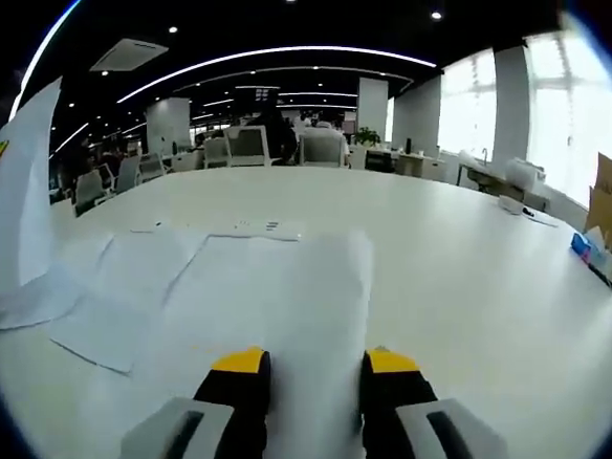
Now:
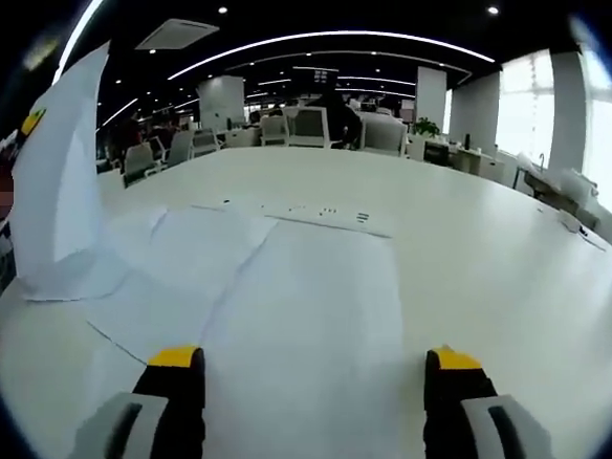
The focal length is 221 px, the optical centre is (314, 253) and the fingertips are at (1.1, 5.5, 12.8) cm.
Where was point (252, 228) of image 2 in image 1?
[183, 246]
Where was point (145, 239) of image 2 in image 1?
[92, 264]
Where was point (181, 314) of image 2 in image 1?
[122, 325]
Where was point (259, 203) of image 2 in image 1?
[186, 223]
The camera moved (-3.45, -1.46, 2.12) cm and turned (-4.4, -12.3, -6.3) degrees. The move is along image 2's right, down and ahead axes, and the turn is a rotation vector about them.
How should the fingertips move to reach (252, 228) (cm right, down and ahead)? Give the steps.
In image 1: (183, 246)
Lens distortion: too large to triangulate
Estimated depth ≈ 24.1 cm
Right of the camera ≈ -7.1 cm
Down from the camera ≈ -2.8 cm
From the fingertips = (right, down, depth) − fingertips = (-7.1, -2.8, 24.1) − (1.1, 5.5, 12.8) = (-8.2, -8.3, 11.3) cm
Between the fingers? no
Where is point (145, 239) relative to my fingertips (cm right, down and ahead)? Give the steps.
In image 1: (92, 264)
Lens distortion: too large to triangulate
Estimated depth ≈ 22.6 cm
Right of the camera ≈ -22.2 cm
Down from the camera ≈ -1.9 cm
From the fingertips = (right, down, depth) − fingertips = (-22.2, -1.9, 22.6) − (1.1, 5.5, 12.8) = (-23.3, -7.4, 9.8) cm
Between the fingers? no
